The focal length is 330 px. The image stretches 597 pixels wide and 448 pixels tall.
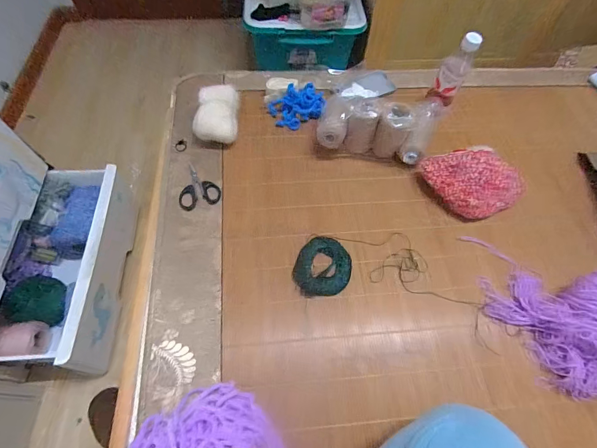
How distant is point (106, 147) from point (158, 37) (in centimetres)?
70.9

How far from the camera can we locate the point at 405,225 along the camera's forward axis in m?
0.625

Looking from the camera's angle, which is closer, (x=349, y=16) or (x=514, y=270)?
(x=514, y=270)

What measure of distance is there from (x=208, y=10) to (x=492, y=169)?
1971 millimetres

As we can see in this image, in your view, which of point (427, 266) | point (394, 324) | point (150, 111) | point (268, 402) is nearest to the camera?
point (268, 402)

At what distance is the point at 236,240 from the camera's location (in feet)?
1.948

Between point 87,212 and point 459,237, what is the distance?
3.443 feet

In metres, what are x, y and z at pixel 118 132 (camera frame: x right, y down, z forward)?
(-0.872, -0.443, 1.599)

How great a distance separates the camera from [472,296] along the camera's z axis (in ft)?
1.834

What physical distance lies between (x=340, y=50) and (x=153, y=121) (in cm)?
96.7

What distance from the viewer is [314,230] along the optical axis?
610 mm

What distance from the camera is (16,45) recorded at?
1495 millimetres

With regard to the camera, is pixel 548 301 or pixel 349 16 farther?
pixel 349 16

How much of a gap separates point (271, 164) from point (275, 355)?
36.9cm

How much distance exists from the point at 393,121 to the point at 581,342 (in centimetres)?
45.1

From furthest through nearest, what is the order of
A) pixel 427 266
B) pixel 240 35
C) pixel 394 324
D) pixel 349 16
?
pixel 240 35, pixel 349 16, pixel 427 266, pixel 394 324

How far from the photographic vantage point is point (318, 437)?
45.6 cm

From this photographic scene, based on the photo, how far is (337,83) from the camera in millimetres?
802

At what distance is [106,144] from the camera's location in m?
1.573

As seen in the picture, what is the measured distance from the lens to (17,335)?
2.821 ft

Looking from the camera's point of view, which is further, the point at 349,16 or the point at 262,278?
the point at 349,16

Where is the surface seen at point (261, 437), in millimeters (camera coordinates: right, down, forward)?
(-47, 271, 419)

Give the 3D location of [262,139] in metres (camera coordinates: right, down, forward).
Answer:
(-0.078, -0.184, 0.718)
